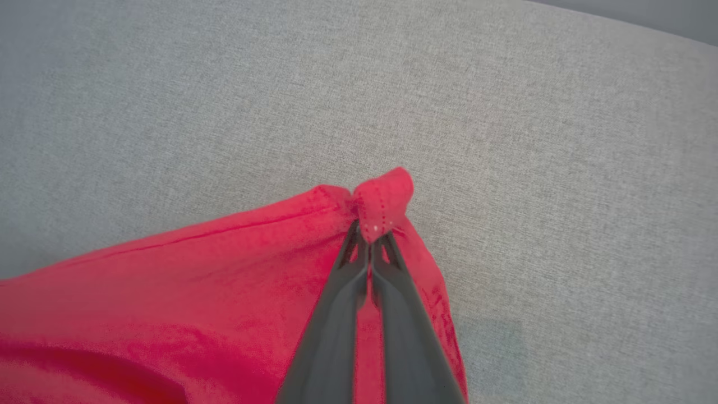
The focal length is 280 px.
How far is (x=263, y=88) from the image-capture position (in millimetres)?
206

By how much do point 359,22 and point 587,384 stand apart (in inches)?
11.43

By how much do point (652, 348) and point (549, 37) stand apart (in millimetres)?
218

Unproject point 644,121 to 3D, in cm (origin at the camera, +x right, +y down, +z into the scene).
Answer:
(19.5, -5.4, 17.7)

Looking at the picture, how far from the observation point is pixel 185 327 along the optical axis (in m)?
0.185

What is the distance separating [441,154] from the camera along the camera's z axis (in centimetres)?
18.5

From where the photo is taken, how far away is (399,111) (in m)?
0.193

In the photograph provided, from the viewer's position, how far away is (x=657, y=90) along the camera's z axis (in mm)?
181

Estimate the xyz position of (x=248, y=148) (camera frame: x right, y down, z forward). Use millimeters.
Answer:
(-80, -38, 199)

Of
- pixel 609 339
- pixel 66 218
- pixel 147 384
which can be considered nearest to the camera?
pixel 609 339

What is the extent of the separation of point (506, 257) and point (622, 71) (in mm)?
160

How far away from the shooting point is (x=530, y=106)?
186 millimetres

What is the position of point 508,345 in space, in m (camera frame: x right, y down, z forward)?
(0.092, 0.088, 0.165)

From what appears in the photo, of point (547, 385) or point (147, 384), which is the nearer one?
point (547, 385)

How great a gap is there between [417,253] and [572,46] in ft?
0.626

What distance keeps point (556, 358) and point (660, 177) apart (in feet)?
0.444

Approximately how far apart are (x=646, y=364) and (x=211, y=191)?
11.99 inches

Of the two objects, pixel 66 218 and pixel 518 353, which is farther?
pixel 66 218

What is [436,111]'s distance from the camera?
0.191 metres

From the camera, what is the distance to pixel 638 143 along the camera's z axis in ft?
0.573

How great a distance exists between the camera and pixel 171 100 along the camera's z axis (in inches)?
8.40

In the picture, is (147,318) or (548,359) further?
(147,318)

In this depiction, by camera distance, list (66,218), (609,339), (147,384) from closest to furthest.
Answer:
(609,339)
(147,384)
(66,218)
